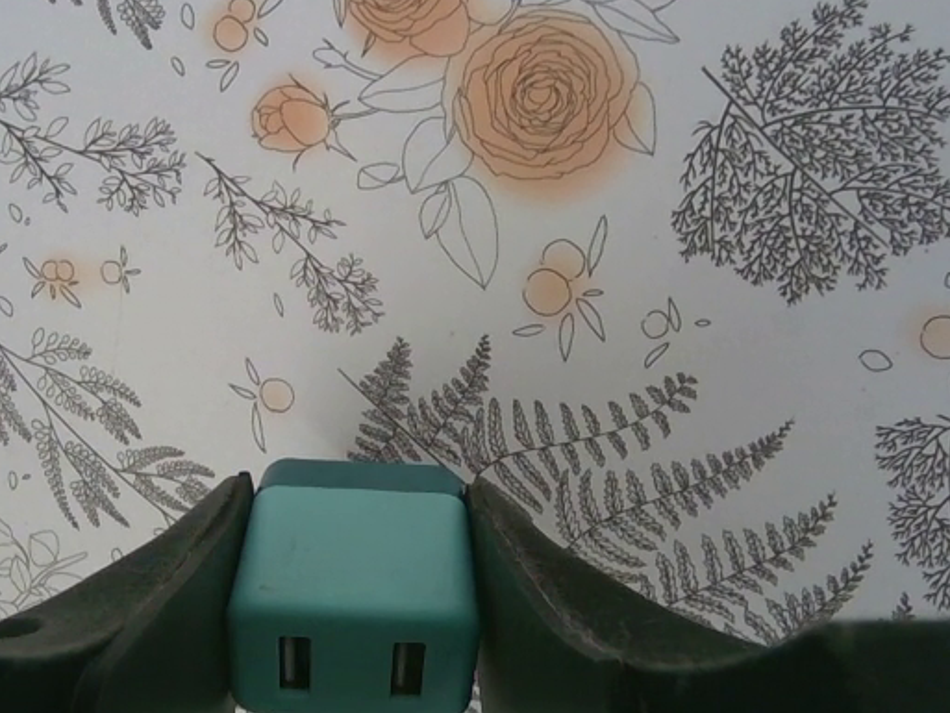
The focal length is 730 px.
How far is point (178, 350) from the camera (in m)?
0.18
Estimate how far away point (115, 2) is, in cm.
18.0
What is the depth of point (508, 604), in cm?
9.8
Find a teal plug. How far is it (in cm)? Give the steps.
Location: (354, 623)
Edges: (235, 585), (473, 596)
Apparent size = sqrt((473 - 235)^2 + (596 - 585)^2) = 238 px
Real size ≈ 3.7 cm
Depth = focal length * real size / apparent size = 730 * 3.7 / 238 = 11.3 cm
